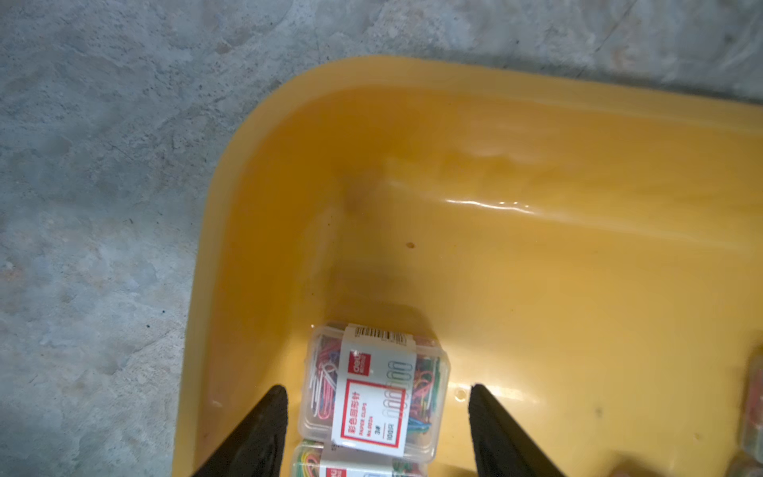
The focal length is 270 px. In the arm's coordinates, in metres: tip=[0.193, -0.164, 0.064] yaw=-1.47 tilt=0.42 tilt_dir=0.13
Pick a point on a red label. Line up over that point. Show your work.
Red label: at (359, 366)
Going straight down, the gripper lands at: (377, 357)
Error right in the picture ≈ -0.009 m
Error up in the picture ≈ -0.004 m
Picture right, in the arm's axes = (cos(yaw), sin(yaw)) = (cos(-1.47), sin(-1.47)) = (0.101, -0.995)
Picture up, in the arm's axes = (-sin(yaw), cos(yaw)) = (0.995, 0.101)
Move = error right · picture right + error up · picture up = -0.009 · (0.101, -0.995) + (-0.004) · (0.995, 0.101) = (-0.005, 0.009) m
Target = tip + move = (0.193, -0.164) + (-0.005, 0.009) = (0.188, -0.155) m
Length of the move = √((-0.005)² + 0.009²) = 0.010 m
Lined up before moving (within 0.02 m)? 0.010 < 0.02, so yes
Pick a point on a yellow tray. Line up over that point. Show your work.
Yellow tray: at (528, 217)
Going straight down, the gripper lands at: (377, 357)
Error right in the picture ≈ 0.078 m
Error up in the picture ≈ 0.060 m
Picture right, in the arm's axes = (cos(yaw), sin(yaw)) = (cos(-1.47), sin(-1.47)) = (0.101, -0.995)
Picture up, in the arm's axes = (-sin(yaw), cos(yaw)) = (0.995, 0.101)
Move = error right · picture right + error up · picture up = 0.078 · (0.101, -0.995) + 0.060 · (0.995, 0.101) = (0.068, -0.072) m
Target = tip + move = (0.193, -0.164) + (0.068, -0.072) = (0.261, -0.236) m
Length of the move = √(0.068² + (-0.072)²) = 0.099 m
Lined up before moving (within 0.02 m)? 0.099 ≥ 0.02, so no
